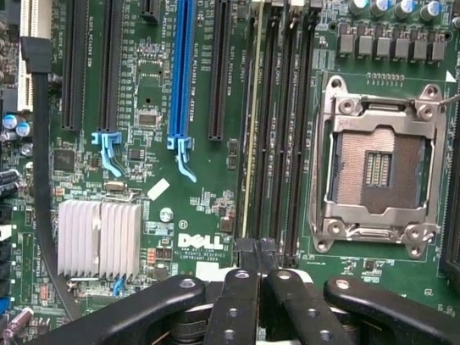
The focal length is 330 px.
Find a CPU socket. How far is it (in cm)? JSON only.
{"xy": [379, 149], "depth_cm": 19.3}
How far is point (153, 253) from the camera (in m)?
0.199
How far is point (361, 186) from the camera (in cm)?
19.4
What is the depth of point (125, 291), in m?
0.200
